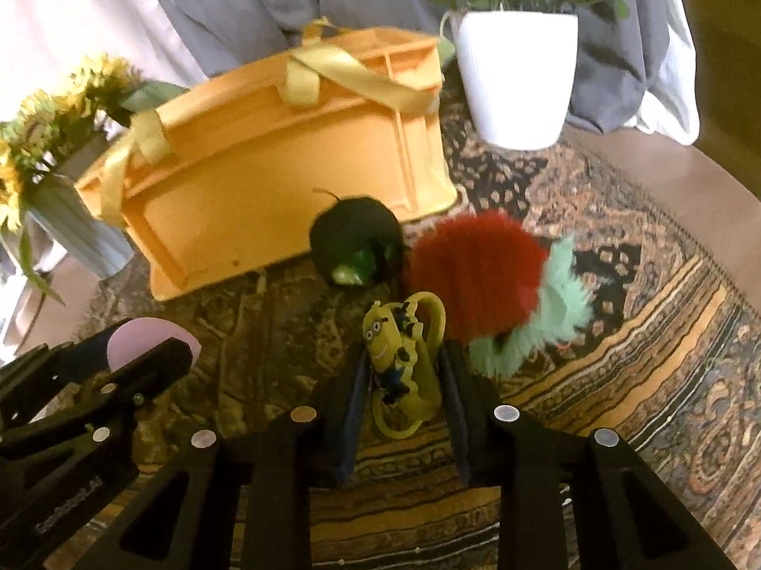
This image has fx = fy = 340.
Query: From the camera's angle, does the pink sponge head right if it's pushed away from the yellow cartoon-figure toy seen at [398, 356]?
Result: no
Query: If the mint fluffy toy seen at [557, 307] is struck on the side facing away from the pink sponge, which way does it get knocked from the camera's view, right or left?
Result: left
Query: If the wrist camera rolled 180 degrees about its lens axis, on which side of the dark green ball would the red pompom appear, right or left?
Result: left
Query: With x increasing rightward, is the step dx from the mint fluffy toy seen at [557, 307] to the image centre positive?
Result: no
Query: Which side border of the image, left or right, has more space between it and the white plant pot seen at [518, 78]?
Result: left
